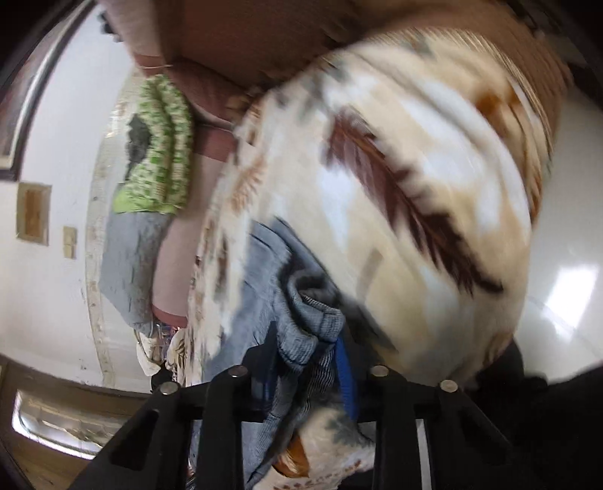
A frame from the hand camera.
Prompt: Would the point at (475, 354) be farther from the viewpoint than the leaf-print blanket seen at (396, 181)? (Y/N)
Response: N

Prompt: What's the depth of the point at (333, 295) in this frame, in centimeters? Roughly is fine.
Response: 16 cm

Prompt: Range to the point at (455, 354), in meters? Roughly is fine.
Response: 0.09 m

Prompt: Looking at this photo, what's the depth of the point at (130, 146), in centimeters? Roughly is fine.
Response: 56 cm

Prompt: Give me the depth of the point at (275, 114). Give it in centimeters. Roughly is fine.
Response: 35 cm

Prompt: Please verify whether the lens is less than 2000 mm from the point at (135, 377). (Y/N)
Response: Y

